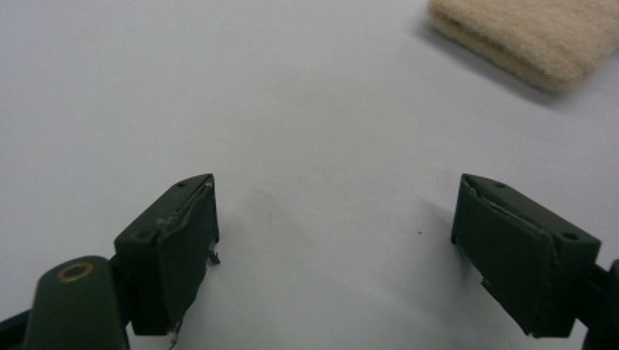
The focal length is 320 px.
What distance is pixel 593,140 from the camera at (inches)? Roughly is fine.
5
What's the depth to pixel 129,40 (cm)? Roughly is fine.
15
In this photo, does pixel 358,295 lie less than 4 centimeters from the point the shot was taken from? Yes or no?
no
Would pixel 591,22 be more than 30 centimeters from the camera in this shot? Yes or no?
no
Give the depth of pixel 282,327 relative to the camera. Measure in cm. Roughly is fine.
9
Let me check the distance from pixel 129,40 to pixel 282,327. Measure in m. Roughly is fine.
0.15
